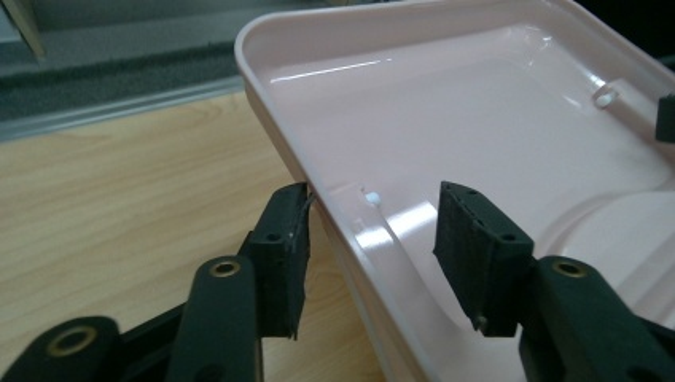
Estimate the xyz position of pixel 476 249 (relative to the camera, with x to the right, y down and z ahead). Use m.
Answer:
(0.032, 0.013, 0.080)

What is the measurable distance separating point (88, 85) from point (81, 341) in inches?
49.51

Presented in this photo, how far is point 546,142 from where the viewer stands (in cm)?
19.1

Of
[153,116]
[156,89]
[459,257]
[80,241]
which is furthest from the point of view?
[156,89]

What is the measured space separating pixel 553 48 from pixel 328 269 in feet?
0.674

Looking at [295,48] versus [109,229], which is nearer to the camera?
[295,48]

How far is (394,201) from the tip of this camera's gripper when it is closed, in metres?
0.049

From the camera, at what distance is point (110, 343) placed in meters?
0.054

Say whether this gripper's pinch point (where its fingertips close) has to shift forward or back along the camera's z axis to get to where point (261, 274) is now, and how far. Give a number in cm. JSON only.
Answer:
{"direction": "back", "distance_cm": 4.0}

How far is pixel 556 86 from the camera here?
0.214 meters

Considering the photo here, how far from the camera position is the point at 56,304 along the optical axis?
179 mm

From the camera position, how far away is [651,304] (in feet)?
0.430

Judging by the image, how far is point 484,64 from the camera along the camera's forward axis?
0.218 meters

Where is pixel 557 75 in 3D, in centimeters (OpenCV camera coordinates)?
(13.9, -7.3, 21.7)

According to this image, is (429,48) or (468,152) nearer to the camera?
(468,152)

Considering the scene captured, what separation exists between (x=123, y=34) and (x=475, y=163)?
1.398 metres

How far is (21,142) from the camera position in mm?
229

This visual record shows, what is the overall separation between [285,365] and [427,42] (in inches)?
8.09

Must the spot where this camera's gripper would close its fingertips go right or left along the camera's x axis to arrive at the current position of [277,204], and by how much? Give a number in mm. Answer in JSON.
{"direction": "left", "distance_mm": 25}

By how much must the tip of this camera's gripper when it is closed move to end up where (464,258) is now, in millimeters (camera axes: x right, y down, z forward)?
(22, 9, -27)

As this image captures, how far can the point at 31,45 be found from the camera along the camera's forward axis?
3.332 feet

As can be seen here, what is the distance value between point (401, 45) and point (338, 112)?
0.217ft

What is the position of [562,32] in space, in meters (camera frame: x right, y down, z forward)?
(0.145, -0.102, 0.220)

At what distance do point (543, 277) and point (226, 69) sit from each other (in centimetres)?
127.5

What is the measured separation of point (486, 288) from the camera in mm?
76

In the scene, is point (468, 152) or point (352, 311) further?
point (352, 311)

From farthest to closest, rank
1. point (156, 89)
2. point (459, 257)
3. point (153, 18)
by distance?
point (153, 18)
point (156, 89)
point (459, 257)
